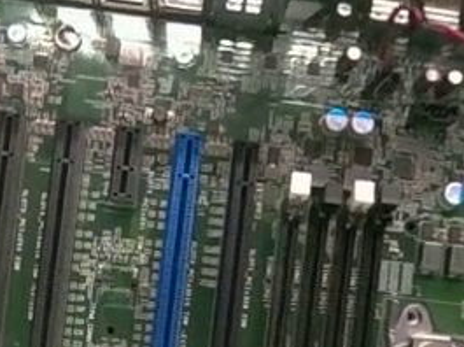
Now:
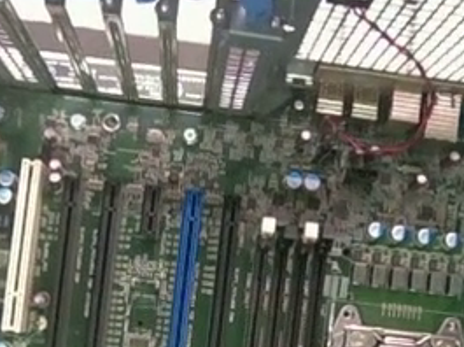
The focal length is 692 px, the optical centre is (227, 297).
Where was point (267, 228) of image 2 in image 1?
[298, 189]
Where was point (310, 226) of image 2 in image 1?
[362, 186]
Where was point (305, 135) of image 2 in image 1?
[353, 54]
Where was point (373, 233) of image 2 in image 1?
[452, 199]
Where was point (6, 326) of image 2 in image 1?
out of view
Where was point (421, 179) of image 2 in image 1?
out of view
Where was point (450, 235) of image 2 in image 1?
out of view
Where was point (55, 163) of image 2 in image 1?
out of view
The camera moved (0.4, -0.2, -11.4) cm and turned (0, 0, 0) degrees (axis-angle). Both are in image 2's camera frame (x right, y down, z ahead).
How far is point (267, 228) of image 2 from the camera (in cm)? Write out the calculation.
Same point in image 1: (298, 189)
Lens distortion: small
Without the rotation = (298, 189) rotated by (0, 0, 0) degrees = (298, 189)
Parallax in y = 189 − 228 = -39 px
Pixels from centre = 189 − 297 = -108 px
Depth = (focal length × move down − pixels from centre × move ahead) ÷ parallax = (692 × (-0.2) − (-108) × (-11.4)) ÷ (-39) = (-138.4 − 1231.2) ÷ (-39) = -1369.6 ÷ (-39) = 35.1 cm
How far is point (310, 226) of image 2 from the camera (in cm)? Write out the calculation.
Same point in image 1: (362, 186)
Lens distortion: small
Without the rotation = (362, 186) rotated by (0, 0, 0) degrees = (362, 186)
Parallax in x = 362 − 310 = 52 px
Pixels from centre = 362 − 227 = 135 px
Depth = (focal length × move right − pixels from centre × move ahead) ÷ parallax = (692 × 0.4 − 135 × (-11.4)) ÷ 52 = (276.8 − (-1539)) ÷ 52 = 1815.8 ÷ 52 = 34.9 cm
